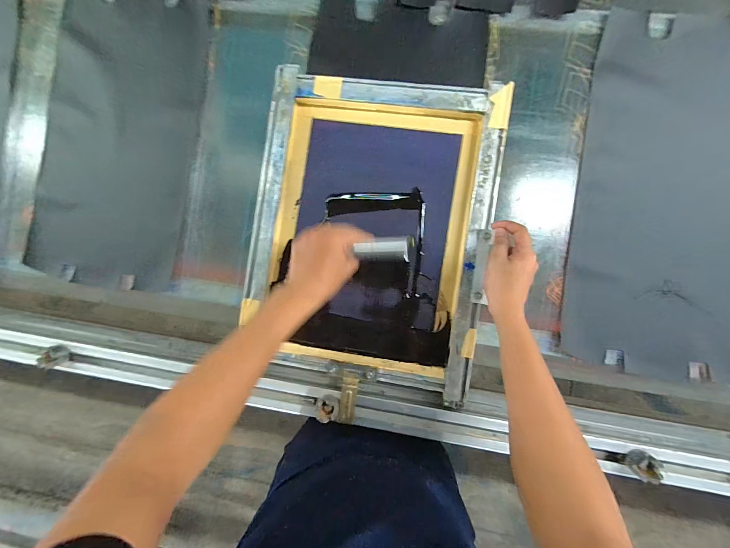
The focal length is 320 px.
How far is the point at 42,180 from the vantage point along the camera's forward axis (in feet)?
2.044

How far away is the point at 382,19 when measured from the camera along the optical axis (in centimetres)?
56.8

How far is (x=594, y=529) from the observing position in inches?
10.99

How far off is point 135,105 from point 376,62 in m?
0.461

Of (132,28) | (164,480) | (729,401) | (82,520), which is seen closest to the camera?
(82,520)

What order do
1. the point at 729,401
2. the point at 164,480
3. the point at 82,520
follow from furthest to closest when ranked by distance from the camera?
the point at 729,401, the point at 164,480, the point at 82,520

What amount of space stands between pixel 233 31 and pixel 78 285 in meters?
0.568

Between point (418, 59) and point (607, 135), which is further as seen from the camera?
point (418, 59)

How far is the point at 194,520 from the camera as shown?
1441 mm

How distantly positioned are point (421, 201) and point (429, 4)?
0.345 metres

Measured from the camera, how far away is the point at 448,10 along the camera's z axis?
21.76 inches

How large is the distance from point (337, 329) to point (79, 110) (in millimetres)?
656

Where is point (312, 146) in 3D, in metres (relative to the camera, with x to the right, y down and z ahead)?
(-0.094, -0.229, 0.567)

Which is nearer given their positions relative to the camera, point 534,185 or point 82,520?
point 82,520

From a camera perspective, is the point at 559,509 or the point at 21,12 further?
the point at 21,12

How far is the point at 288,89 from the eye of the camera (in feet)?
1.812

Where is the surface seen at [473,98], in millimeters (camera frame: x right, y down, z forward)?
(179, -290, 524)

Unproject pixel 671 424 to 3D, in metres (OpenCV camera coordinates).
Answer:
(0.500, 0.246, 0.516)

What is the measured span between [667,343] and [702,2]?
0.563 metres

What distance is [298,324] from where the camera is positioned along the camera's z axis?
0.395 metres

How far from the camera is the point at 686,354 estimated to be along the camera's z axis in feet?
1.673

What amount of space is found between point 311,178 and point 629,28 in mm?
597

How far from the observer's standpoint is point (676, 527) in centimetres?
124.8
